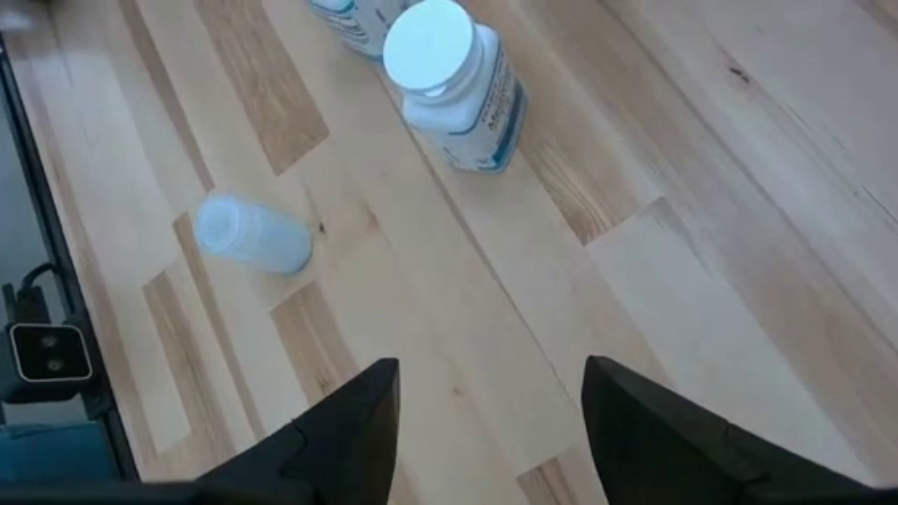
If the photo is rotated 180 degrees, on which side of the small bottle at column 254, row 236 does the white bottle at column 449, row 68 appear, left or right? left
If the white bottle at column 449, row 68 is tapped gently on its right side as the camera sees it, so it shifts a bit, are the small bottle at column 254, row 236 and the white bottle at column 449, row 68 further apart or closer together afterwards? closer together
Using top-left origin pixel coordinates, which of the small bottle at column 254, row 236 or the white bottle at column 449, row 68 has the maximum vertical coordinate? the small bottle
